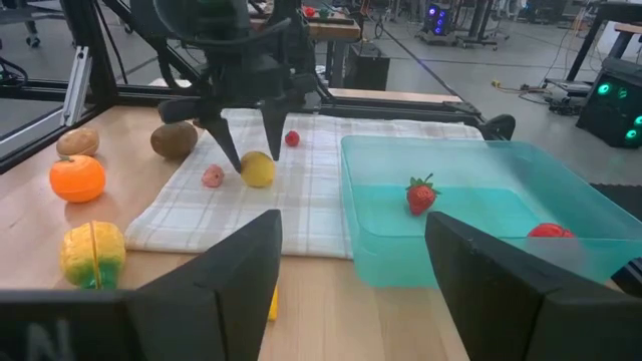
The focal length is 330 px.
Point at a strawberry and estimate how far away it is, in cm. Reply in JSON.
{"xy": [422, 195], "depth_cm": 37.5}
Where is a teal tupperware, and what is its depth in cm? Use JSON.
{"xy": [509, 190], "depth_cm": 44.4}
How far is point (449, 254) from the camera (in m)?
0.089
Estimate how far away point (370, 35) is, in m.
4.927
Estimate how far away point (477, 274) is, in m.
0.076
